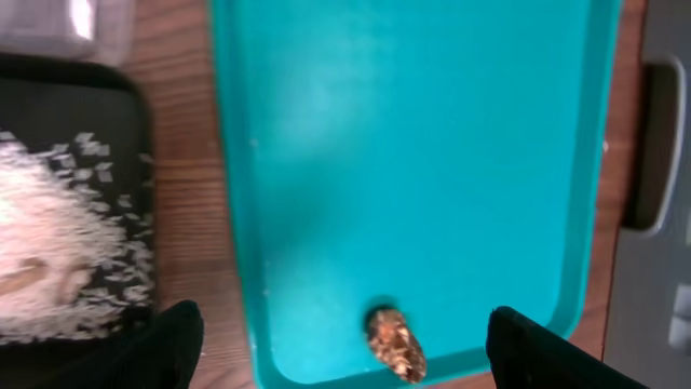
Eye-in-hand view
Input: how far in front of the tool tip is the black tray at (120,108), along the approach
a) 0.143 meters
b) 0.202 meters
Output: a)
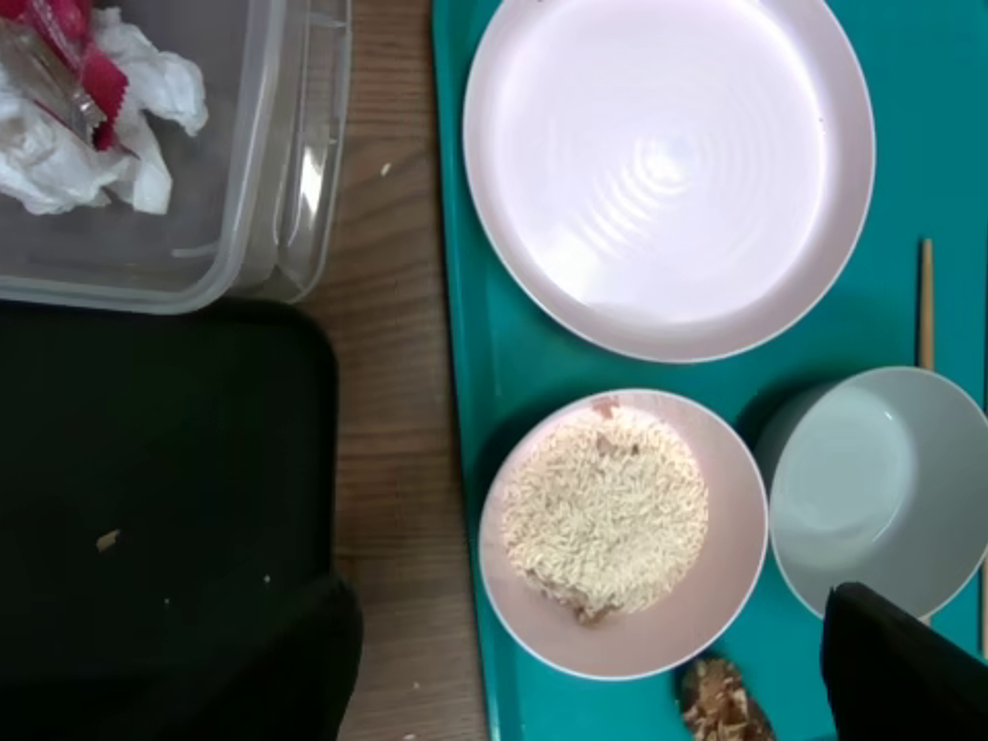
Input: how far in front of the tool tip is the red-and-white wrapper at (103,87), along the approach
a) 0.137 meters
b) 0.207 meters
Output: a)
